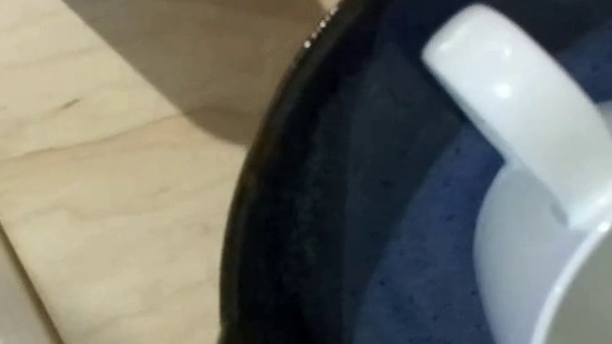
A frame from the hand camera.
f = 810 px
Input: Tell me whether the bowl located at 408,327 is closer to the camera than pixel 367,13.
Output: No.
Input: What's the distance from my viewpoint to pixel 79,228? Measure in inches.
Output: 10.3 in.
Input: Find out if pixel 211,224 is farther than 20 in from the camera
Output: No.
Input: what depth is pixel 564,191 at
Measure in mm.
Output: 155 mm.
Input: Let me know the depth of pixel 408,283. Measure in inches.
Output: 9.7 in.
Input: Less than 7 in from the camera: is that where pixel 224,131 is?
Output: No.
